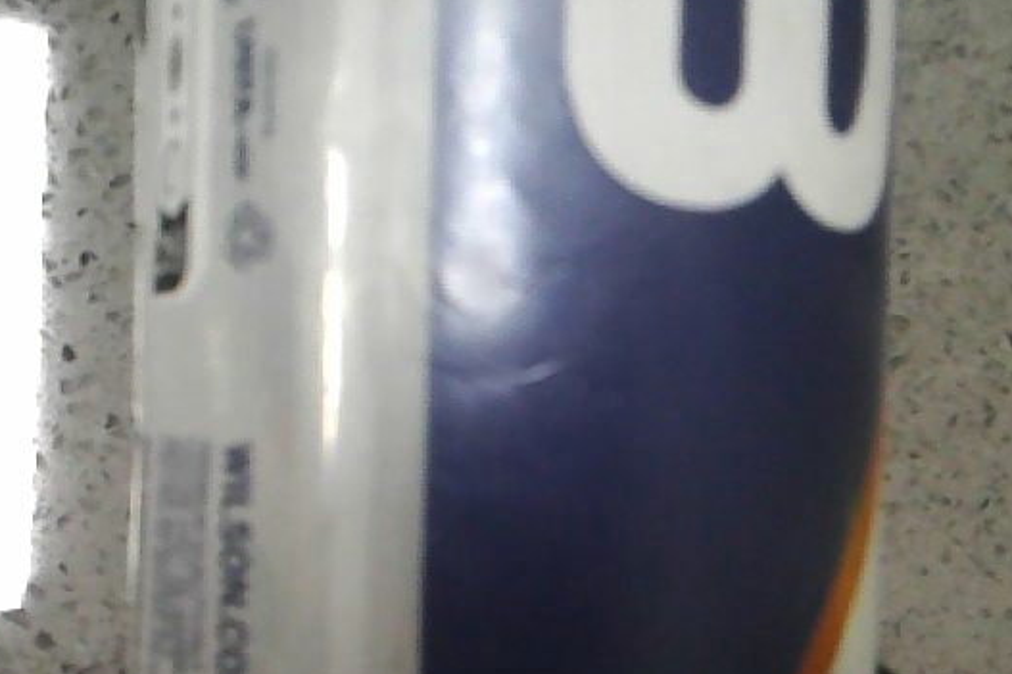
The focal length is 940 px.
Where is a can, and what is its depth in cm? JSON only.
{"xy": [509, 271], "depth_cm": 6.4}
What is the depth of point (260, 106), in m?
0.064
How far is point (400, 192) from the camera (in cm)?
6.3
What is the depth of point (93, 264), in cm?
12.8
